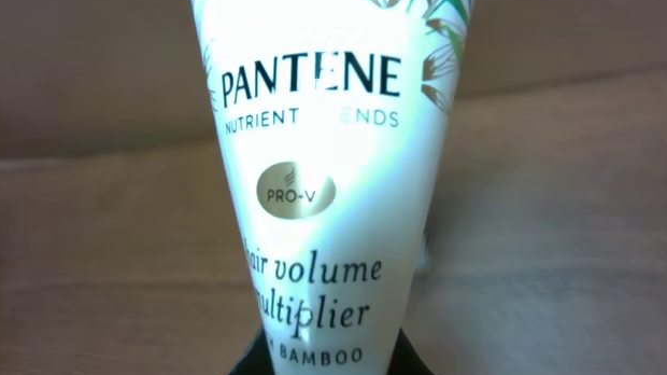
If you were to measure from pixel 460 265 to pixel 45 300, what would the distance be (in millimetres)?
435

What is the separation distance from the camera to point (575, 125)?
274 millimetres

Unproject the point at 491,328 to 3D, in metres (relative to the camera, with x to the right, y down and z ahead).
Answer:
(0.107, 0.095, 0.236)

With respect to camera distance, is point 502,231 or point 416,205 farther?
point 502,231

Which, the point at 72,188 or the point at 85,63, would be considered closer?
the point at 85,63

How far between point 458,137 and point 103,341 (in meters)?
0.38

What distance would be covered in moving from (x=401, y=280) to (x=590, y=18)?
0.27m

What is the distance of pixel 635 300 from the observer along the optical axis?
0.715 ft

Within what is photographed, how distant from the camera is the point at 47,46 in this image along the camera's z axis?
0.29 meters

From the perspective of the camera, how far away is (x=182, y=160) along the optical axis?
0.40m

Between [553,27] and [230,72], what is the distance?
26.9 centimetres

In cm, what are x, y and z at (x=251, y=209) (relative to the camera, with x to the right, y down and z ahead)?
(-1.5, 0.4, 6.2)

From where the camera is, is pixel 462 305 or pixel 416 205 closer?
pixel 416 205

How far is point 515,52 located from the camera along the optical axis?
0.869ft

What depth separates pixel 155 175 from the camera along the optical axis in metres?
0.41

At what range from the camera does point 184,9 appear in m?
0.25

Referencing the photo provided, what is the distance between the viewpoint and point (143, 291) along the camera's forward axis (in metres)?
0.34
